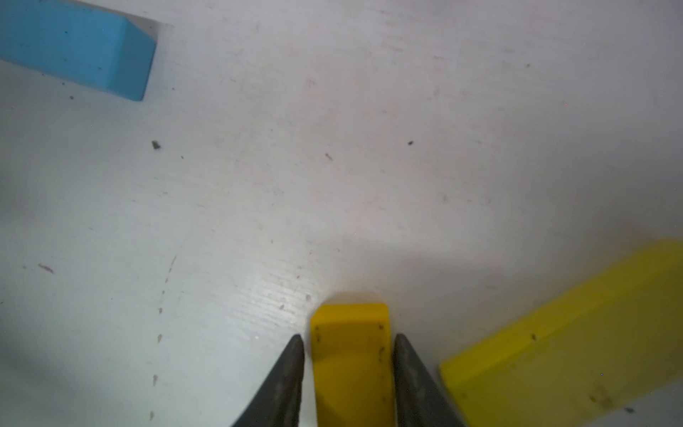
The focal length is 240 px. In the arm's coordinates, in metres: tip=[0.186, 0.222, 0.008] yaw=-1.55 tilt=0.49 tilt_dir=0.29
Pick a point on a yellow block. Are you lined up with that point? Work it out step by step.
Yellow block: pixel (351, 369)
Spot straight below the gripper: (344, 348)
Offset right in the picture ≈ 0.004 m
Offset up in the picture ≈ 0.001 m
Picture right, in the arm's axes = (cos(yaw), sin(yaw)) = (cos(-1.55), sin(-1.55)) = (0.021, -1.000)
Picture up, in the arm's axes = (-sin(yaw), cos(yaw)) = (1.000, 0.021)
Move = offset right × picture right + offset up × picture up = 0.004 × (0.021, -1.000) + 0.001 × (1.000, 0.021) = (0.001, -0.004) m
New position = tip + move = (0.186, 0.222) + (0.001, -0.004) = (0.187, 0.218) m
Length of the move = √(0.001² + (-0.004)²) = 0.004 m
Lined up (within 0.02 m)? 0.004 < 0.02, so yes
